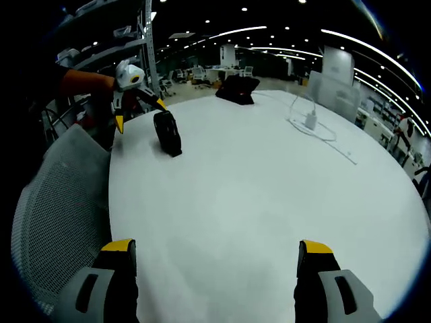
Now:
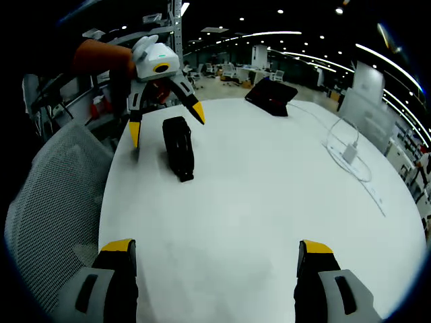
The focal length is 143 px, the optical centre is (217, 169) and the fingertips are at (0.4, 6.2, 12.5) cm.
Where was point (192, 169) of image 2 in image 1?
[180, 148]
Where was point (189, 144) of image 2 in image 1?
[176, 128]
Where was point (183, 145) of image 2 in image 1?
[172, 129]
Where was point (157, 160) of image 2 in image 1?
[150, 147]
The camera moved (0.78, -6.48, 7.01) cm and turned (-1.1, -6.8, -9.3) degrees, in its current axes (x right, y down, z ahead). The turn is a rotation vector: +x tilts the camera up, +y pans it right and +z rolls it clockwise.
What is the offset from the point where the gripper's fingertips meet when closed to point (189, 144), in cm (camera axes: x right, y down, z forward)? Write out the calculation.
In image 1: (176, 128)
Lens distortion: too large to triangulate
Depth ≈ 24.7 cm
Right of the camera ≈ -4.9 cm
Down from the camera ≈ -4.5 cm
From the fingertips = (right, down, depth) - fingertips = (-4.9, -4.5, 24.7) - (0.4, 6.2, 12.5) = (-5.3, -10.7, 12.2) cm
Between the fingers? no
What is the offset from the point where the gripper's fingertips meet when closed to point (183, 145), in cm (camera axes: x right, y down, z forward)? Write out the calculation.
In image 1: (172, 129)
Lens distortion: too large to triangulate
Depth ≈ 24.1 cm
Right of the camera ≈ -5.9 cm
Down from the camera ≈ -4.3 cm
From the fingertips = (right, down, depth) - fingertips = (-5.9, -4.3, 24.1) - (0.4, 6.2, 12.5) = (-6.3, -10.5, 11.6) cm
Between the fingers? no
